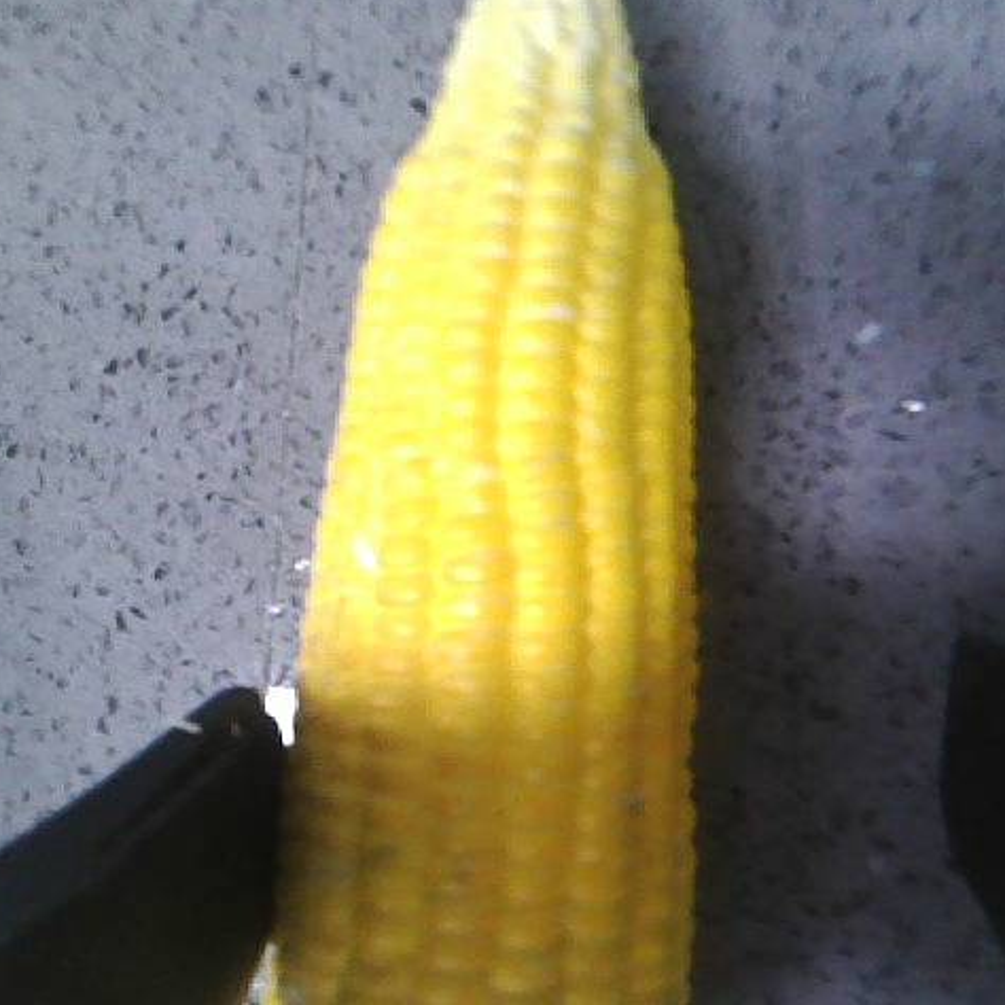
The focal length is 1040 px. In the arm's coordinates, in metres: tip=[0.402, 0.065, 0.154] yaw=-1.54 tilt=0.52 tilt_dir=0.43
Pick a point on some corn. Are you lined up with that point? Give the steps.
Corn: pixel (486, 844)
Spot straight below the gripper: (630, 758)
Offset right in the picture ≈ -0.013 m
Offset up in the picture ≈ -0.007 m
Picture right, in the arm's axes = (cos(yaw), sin(yaw)) = (cos(-1.54), sin(-1.54)) = (0.031, -1.000)
Picture up, in the arm's axes = (-sin(yaw), cos(yaw)) = (1.000, 0.031)
Move = offset right × picture right + offset up × picture up = -0.013 × (0.031, -1.000) + (-0.007) × (1.000, 0.031) = (-0.007, 0.013) m
New position = tip + move = (0.402, 0.065) + (-0.007, 0.013) = (0.395, 0.078) m
Distance to move = √((-0.007)² + 0.013²) = 0.015 m
Lined up (within 0.02 m)? 0.015 < 0.02, so yes
